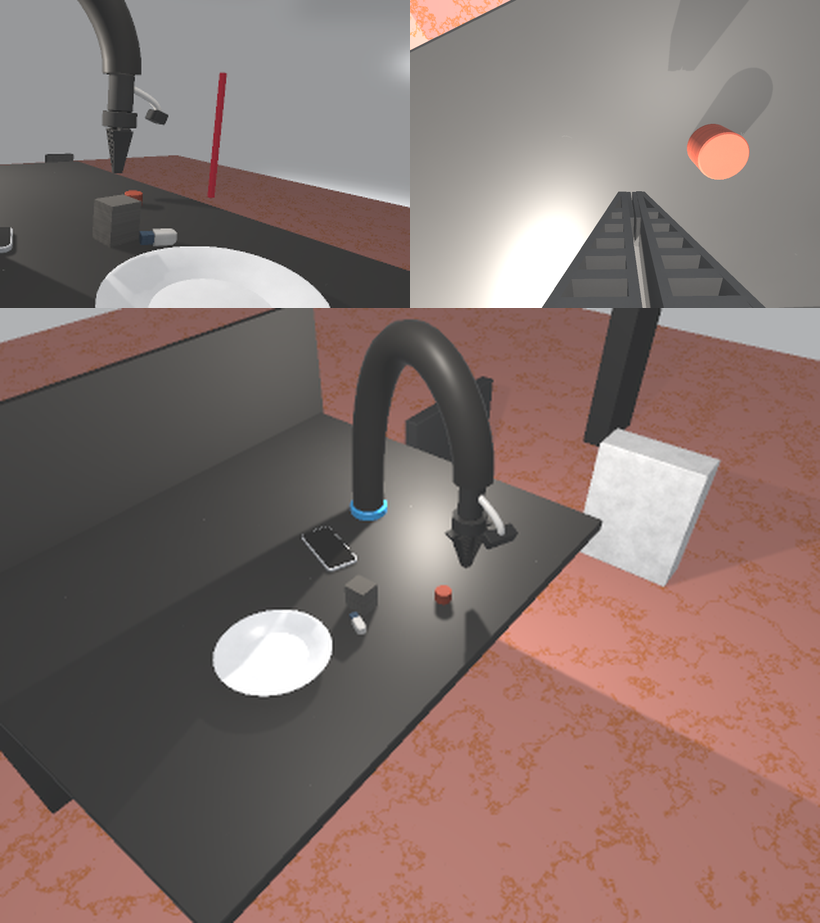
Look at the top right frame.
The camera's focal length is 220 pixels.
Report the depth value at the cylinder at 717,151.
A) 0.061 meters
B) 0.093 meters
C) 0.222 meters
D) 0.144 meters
D
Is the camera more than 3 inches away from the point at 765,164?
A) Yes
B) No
A
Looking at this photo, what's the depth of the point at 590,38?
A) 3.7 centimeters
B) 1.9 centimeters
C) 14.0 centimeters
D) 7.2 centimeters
C
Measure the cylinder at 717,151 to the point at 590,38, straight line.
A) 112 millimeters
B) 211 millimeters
A
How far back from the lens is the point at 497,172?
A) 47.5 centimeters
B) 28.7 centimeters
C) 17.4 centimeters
C
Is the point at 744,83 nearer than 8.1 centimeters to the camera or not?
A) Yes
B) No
B
